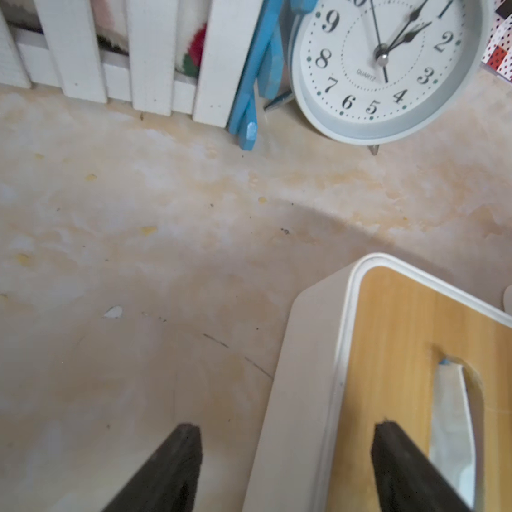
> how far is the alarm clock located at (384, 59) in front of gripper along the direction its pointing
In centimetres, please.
13.1
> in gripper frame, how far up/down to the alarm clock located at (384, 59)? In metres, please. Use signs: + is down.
-0.108
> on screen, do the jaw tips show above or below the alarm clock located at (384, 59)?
below
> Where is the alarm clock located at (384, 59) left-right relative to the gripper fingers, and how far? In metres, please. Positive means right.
+0.053
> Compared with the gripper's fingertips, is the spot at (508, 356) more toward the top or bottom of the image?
top
